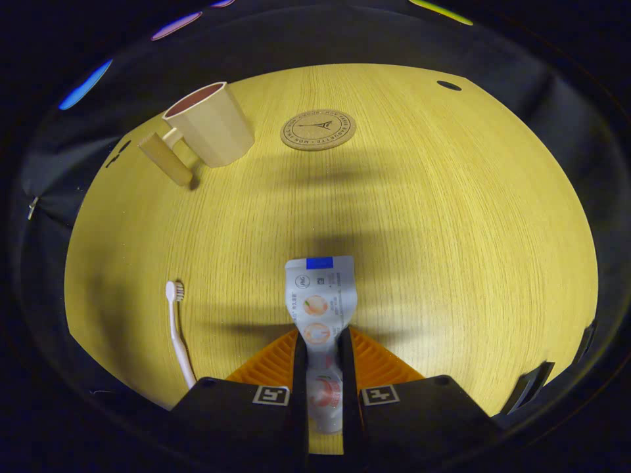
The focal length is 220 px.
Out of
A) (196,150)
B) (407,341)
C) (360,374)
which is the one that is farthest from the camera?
(196,150)

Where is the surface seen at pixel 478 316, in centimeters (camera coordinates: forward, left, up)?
(12.3, -13.4, -7.4)

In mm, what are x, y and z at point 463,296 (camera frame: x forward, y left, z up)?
(133, -118, -54)

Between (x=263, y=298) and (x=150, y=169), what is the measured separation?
1.108 feet

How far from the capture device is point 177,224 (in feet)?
0.69

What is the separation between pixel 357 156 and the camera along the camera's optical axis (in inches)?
7.87

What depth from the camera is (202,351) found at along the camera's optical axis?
0.502ft

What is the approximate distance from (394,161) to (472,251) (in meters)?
0.12

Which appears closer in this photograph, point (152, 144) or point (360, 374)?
point (360, 374)

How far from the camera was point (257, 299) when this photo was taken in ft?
0.54

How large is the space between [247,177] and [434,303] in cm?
22.7

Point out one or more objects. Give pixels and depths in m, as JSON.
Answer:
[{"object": "smooth tapered cup", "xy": [213, 125], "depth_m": 0.175}, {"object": "round cork-like coaster", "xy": [317, 129], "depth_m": 0.225}, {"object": "wood-grain counter", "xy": [453, 217], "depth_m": 0.158}, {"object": "slim white toothbrush", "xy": [180, 349], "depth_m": 0.149}]

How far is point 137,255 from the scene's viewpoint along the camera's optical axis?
0.21 m

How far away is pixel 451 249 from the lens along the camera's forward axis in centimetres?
14.9

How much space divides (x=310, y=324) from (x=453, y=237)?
0.14m

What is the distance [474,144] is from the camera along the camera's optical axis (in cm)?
18.3

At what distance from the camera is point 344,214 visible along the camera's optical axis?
0.18m

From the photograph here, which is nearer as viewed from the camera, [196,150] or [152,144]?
[152,144]
